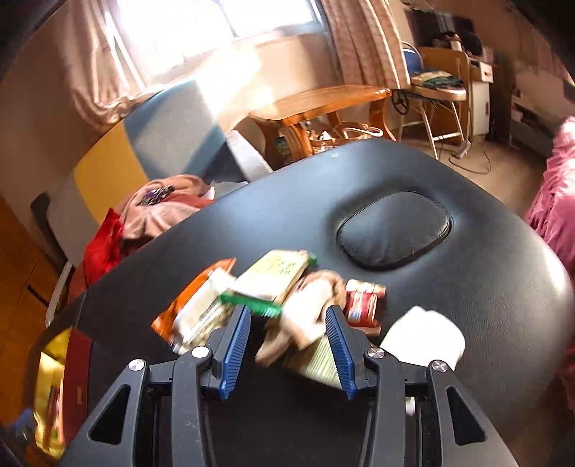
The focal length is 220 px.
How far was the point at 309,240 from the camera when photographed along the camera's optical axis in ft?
0.931

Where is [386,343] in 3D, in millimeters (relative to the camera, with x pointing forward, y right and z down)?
(140, 72, 67)

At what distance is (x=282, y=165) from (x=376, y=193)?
0.987m

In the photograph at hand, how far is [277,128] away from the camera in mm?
694

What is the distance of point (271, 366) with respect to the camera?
0.618 feet

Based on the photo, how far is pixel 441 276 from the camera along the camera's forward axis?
19.2cm

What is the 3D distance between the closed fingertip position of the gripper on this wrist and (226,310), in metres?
0.084

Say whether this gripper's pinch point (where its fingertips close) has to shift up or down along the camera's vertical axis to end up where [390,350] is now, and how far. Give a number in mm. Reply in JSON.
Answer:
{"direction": "down", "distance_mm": 31}

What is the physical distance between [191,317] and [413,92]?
1.480 m

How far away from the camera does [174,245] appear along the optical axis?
0.389 metres

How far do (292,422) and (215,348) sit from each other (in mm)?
129

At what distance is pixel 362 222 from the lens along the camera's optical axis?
0.277m

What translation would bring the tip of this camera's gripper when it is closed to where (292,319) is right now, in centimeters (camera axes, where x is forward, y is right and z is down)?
(2.5, 0.3, 1.2)

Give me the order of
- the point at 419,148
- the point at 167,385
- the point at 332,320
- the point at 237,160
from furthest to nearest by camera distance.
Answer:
1. the point at 419,148
2. the point at 237,160
3. the point at 332,320
4. the point at 167,385

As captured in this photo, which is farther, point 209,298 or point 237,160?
point 237,160

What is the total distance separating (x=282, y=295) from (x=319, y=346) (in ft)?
0.174

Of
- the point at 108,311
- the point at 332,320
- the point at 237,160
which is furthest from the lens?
the point at 237,160

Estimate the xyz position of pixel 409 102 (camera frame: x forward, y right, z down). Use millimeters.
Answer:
(996, 768, -938)

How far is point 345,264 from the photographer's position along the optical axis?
245 millimetres

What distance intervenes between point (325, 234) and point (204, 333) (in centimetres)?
18.8

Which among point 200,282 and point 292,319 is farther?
point 200,282

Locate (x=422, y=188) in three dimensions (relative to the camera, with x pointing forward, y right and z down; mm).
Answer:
(283, 206, -97)

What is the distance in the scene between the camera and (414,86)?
84.6 cm

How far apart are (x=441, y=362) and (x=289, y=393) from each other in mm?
144

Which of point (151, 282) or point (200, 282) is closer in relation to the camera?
point (200, 282)

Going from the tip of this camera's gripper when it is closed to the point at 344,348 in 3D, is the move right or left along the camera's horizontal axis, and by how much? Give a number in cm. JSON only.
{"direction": "right", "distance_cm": 2.1}

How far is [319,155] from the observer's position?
435mm
